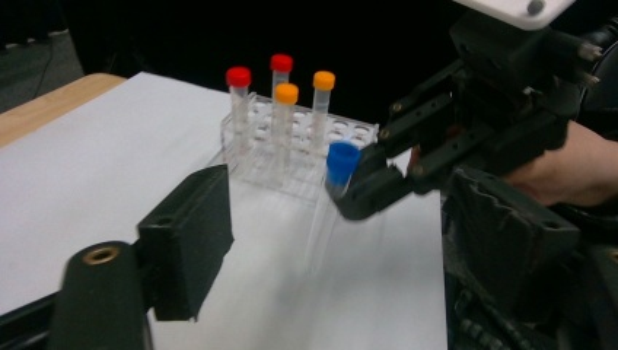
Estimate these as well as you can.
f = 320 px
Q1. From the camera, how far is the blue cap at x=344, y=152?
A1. 17 cm

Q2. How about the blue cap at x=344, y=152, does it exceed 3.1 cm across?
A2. no

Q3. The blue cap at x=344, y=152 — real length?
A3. 2 cm

